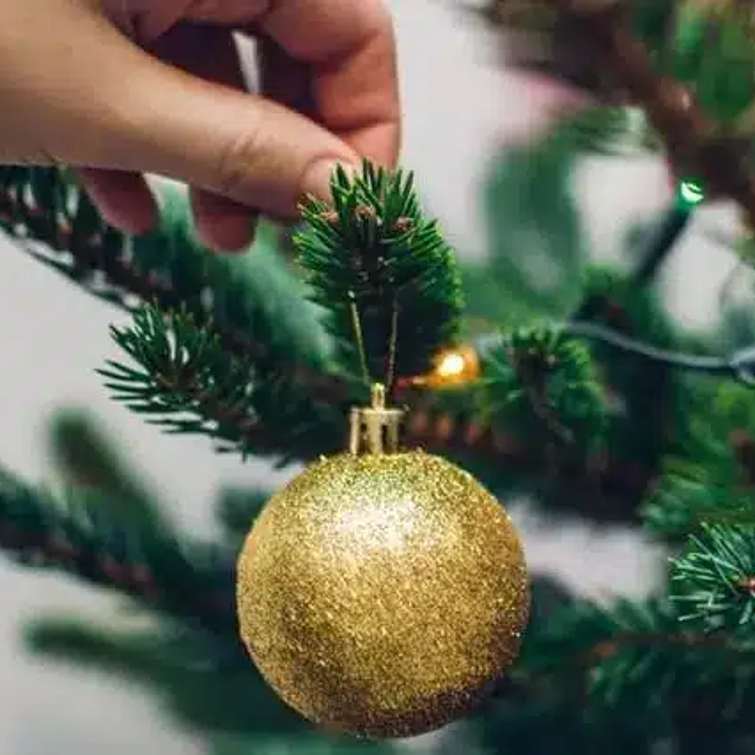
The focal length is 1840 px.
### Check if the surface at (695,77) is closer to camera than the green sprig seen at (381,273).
Yes.

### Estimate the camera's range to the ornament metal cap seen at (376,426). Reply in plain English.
Somewhere near 39.4 cm.

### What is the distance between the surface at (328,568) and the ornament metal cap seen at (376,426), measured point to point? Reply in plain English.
About 4.1 cm apart.

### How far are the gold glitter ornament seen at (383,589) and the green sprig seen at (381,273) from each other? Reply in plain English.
It's about 6.4 cm.

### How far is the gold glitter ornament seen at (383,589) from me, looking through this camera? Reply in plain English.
I'd say 36.2 cm.

